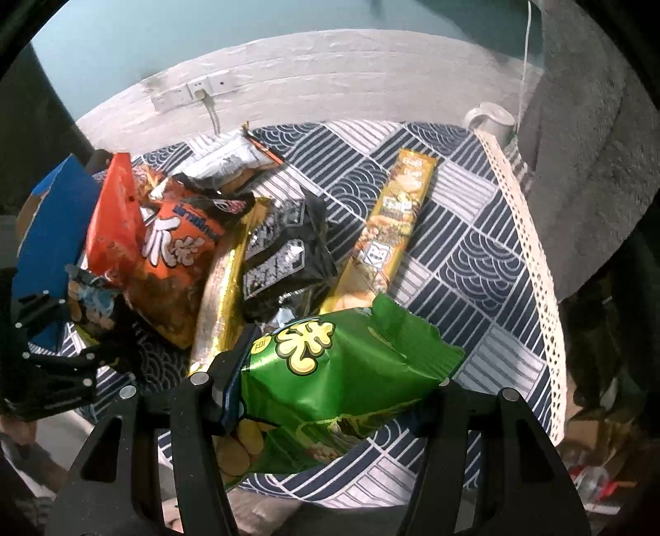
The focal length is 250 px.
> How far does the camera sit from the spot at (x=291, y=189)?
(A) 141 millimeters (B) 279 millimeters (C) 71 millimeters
B
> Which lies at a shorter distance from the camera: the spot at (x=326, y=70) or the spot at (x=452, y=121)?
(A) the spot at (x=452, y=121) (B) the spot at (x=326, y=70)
B
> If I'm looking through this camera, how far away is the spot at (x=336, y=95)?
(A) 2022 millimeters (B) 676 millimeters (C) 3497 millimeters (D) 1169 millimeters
B
